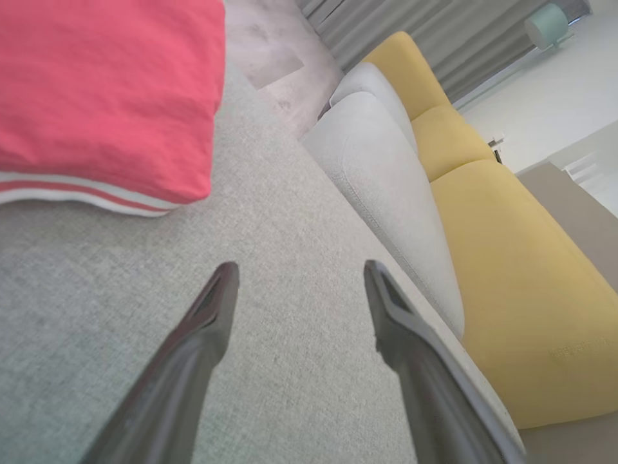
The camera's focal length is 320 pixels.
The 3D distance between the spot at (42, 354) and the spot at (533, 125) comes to two hundred fifty-five centimetres.
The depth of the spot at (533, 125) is two hundred two centimetres.
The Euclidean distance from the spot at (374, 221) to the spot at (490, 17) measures three hundred thirty-five centimetres.
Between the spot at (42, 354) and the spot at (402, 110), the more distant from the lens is the spot at (402, 110).
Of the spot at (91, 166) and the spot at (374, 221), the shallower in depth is the spot at (91, 166).
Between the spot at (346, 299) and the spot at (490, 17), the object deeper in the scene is the spot at (490, 17).
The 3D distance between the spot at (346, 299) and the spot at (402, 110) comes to two hundred fifteen centimetres.
